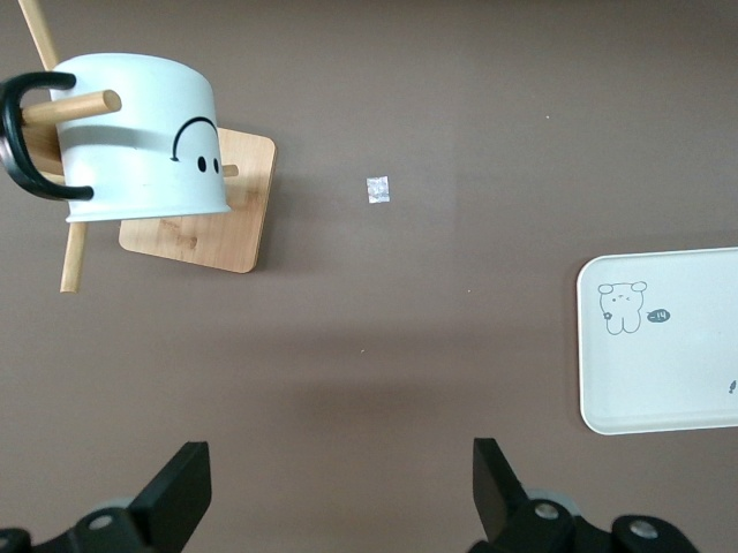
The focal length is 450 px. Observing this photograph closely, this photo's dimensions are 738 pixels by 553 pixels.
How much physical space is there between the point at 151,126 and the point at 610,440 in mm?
590

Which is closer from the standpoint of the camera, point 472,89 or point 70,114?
point 70,114

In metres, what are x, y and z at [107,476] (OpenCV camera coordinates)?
(-0.329, 0.242, 0.550)

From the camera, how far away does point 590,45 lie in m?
0.515

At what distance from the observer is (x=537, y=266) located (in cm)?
53.5

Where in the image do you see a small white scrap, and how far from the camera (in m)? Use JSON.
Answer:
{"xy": [376, 191], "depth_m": 0.526}

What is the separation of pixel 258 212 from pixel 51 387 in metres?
0.336

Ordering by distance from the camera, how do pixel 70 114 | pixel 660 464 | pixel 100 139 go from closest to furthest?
1. pixel 70 114
2. pixel 100 139
3. pixel 660 464

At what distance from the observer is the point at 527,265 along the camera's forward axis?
0.534 m

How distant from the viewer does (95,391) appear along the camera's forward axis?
54.1 cm

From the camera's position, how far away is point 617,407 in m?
0.546

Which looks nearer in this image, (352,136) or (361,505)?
(352,136)

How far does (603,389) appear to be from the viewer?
1.786 ft

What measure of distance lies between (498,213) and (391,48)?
9.00 inches

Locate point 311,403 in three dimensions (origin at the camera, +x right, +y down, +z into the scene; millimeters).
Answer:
(-74, 149, 544)

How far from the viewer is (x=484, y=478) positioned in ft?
0.434

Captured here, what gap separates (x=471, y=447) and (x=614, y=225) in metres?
0.321

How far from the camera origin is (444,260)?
53.3 cm
